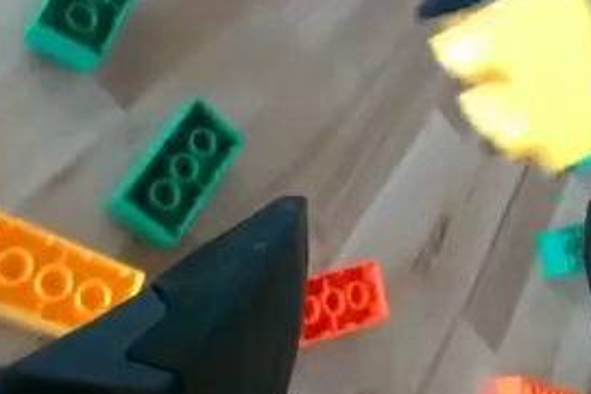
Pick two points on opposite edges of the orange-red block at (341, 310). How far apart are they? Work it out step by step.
Actual span: about 3.2 cm
Endpoints: (331, 273), (348, 334)
Span in pixels = sqrt((348 - 331)^2 + (334 - 273)^2) = 63 px
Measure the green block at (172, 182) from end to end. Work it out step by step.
Actual span: about 6.9 cm
Endpoints: (133, 232), (223, 120)
Span in pixels = sqrt((223 - 133)^2 + (232 - 120)^2) = 144 px
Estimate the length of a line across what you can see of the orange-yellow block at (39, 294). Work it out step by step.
Actual span: about 3.5 cm
Endpoints: (27, 328), (62, 239)
Span in pixels = sqrt((62 - 27)^2 + (328 - 239)^2) = 96 px
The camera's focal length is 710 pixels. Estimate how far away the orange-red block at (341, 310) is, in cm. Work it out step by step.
Distance = focal length * actual span / span in pixels = 710 * 3.2 / 63 = 36.1 cm
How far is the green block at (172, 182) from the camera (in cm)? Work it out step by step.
Distance = focal length * actual span / span in pixels = 710 * 6.9 / 144 = 34.0 cm
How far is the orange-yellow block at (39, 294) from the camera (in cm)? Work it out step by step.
Distance = focal length * actual span / span in pixels = 710 * 3.5 / 96 = 25.9 cm
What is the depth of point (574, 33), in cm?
18.6
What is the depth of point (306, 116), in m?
0.413
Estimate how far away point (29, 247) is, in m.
0.271
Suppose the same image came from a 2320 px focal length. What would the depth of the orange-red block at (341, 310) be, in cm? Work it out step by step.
Distance = focal length * actual span / span in pixels = 2320 * 3.2 / 63 = 117.8 cm
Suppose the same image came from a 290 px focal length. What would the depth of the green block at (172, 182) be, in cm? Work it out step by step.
Distance = focal length * actual span / span in pixels = 290 * 6.9 / 144 = 13.9 cm
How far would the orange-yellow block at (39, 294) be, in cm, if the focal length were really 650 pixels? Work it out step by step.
Distance = focal length * actual span / span in pixels = 650 * 3.5 / 96 = 23.7 cm
